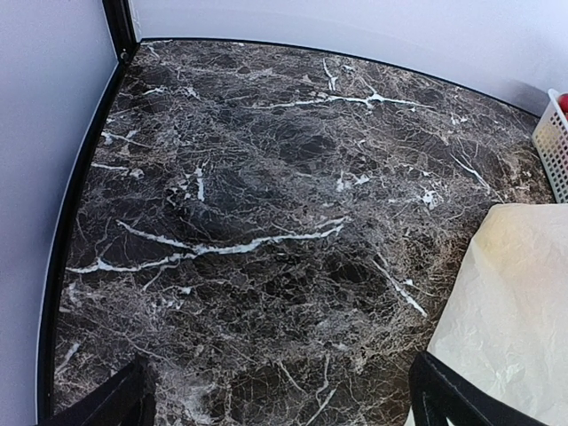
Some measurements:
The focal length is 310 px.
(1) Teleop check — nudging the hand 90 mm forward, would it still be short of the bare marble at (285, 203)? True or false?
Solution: True.
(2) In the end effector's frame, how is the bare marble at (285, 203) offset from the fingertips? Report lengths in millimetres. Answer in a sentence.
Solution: The gripper should go 5 mm to the right, 28 mm down and 223 mm forward.
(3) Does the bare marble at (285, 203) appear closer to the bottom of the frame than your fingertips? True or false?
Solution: False.
